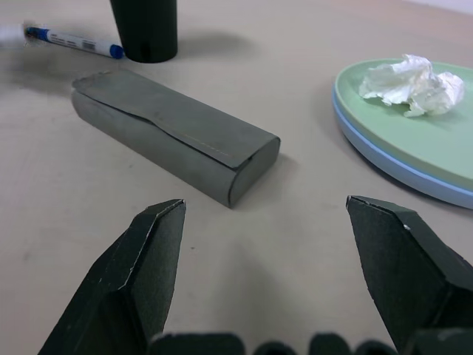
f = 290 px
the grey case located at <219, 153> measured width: 5.2 cm
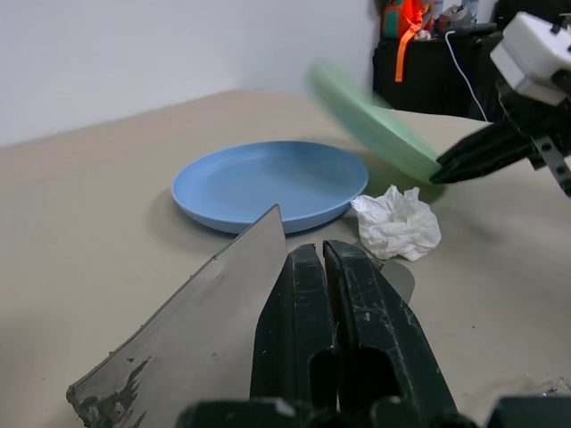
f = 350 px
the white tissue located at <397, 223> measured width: 5.0 cm
